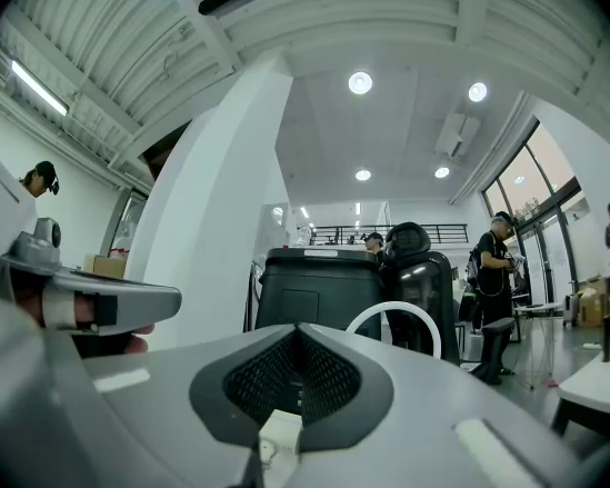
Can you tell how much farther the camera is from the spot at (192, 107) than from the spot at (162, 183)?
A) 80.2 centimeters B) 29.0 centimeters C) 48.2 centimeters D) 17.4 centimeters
D) 17.4 centimeters
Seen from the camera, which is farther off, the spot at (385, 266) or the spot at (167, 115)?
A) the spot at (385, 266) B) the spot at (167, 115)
B) the spot at (167, 115)
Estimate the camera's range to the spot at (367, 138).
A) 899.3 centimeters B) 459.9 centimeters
B) 459.9 centimeters
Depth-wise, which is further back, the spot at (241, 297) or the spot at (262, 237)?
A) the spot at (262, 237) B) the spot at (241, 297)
A) the spot at (262, 237)
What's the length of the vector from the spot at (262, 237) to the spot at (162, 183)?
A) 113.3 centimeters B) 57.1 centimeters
A) 113.3 centimeters
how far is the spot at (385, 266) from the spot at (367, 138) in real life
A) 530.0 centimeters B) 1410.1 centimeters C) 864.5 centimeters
A) 530.0 centimeters
